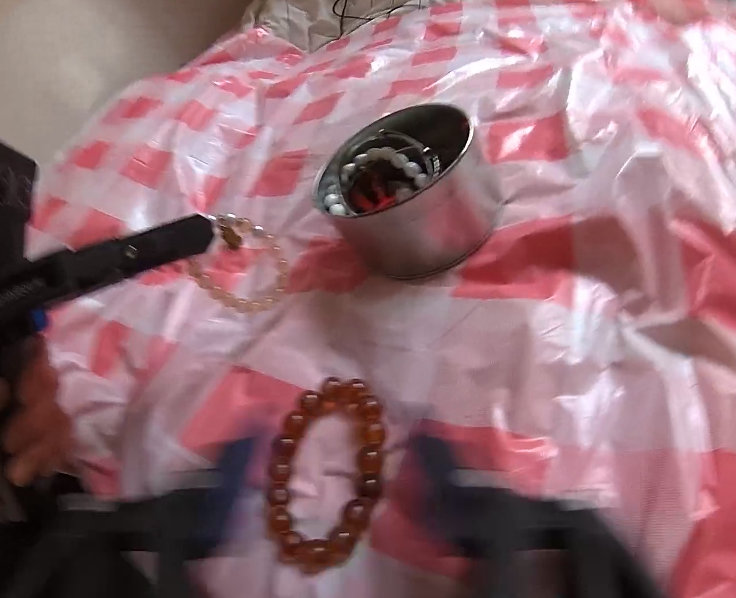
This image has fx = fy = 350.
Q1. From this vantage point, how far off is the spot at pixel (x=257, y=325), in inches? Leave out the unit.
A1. 8.2

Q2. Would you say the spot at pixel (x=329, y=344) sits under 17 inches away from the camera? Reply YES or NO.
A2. YES

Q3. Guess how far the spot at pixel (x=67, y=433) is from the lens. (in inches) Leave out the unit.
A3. 5.5

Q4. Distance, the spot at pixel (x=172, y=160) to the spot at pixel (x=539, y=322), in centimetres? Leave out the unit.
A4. 41.7

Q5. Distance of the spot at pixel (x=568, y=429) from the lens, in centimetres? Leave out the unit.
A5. 10.1

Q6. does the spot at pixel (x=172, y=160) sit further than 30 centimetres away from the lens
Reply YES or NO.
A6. YES

